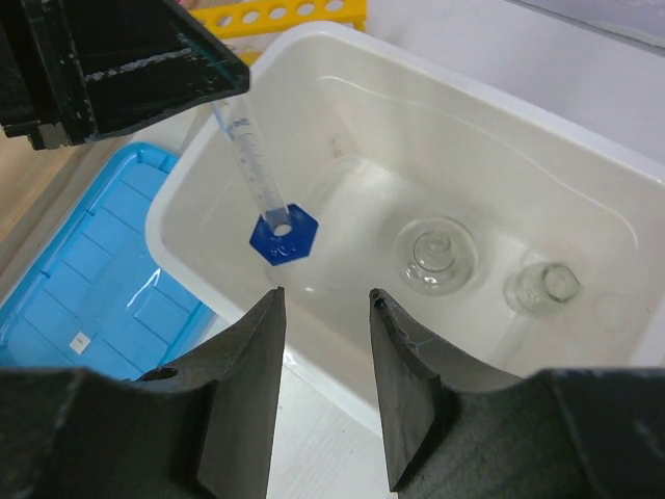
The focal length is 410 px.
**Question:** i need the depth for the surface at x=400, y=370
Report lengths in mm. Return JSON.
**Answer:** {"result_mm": 86}

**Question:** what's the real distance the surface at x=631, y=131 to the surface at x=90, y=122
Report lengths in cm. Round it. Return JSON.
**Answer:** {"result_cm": 50}

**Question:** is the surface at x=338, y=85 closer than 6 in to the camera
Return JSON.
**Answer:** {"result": false}

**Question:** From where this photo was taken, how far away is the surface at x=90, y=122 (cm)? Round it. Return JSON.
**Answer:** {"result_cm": 14}

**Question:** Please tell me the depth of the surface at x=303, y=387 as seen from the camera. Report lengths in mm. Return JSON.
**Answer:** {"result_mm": 424}

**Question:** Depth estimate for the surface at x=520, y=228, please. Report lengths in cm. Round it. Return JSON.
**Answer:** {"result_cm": 40}

